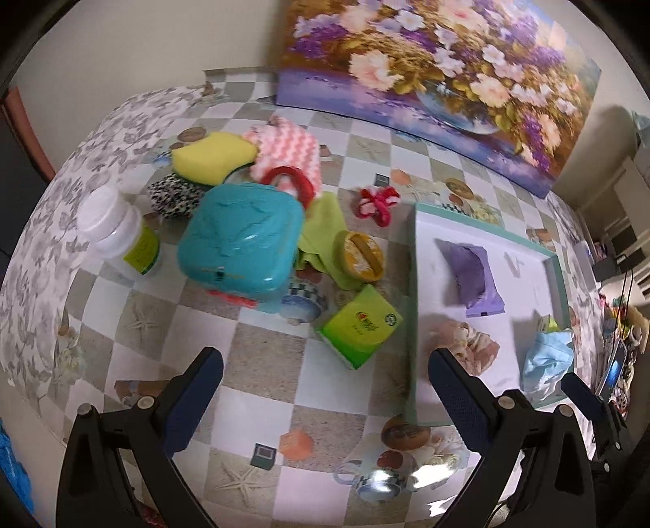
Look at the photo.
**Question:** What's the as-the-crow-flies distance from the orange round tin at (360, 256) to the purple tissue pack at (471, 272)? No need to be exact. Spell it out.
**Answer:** Five inches.

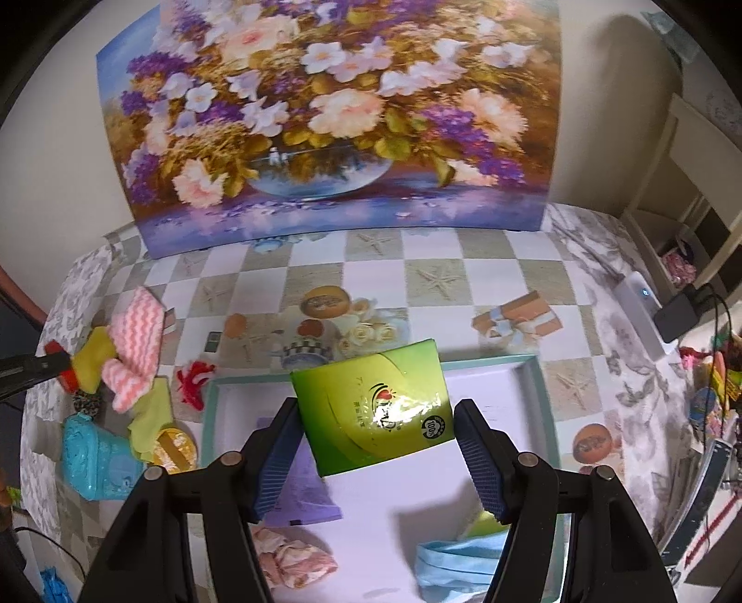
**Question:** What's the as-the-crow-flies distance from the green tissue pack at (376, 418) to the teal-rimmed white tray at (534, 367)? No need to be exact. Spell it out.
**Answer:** Seven inches.

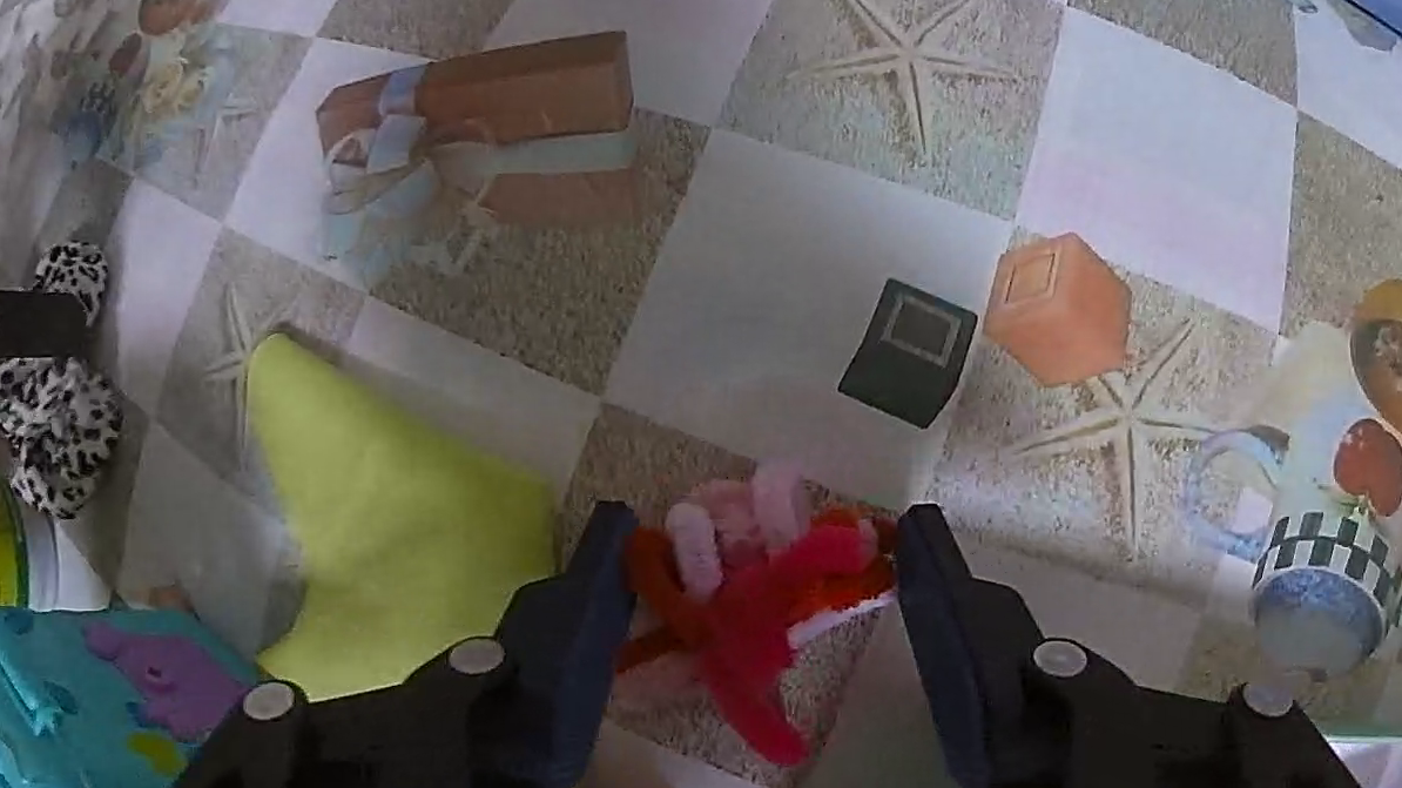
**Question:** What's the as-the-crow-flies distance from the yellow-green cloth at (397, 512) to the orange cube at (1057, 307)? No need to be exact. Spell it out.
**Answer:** Six inches.

